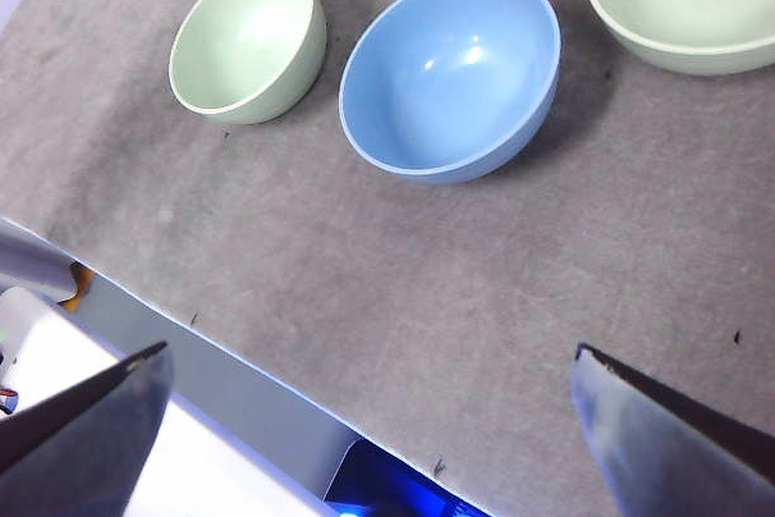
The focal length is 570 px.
Per the end effector's camera, does it need to go up or down to point at the blue bowl @ (449,85)?
up

Per the end effector's camera, does it need to go up or down to point at the top green bowl @ (688,5)?
up

Relative to where the hand is now, is the blue bowl @ (449,85) left or right?
right

how far left-right is the top green bowl @ (688,5) relative to the hand
Give it in inches. A rough figure will do.
7 inches right

How much does the wrist need to advance for the fingertips to be even with the blue bowl @ (449,85)? Give it in inches. A rough figure will do.
12 inches

If the gripper moves 4 inches in the direction it points, is it still short of the top green bowl @ (688,5), or not? Answer yes or no.
yes

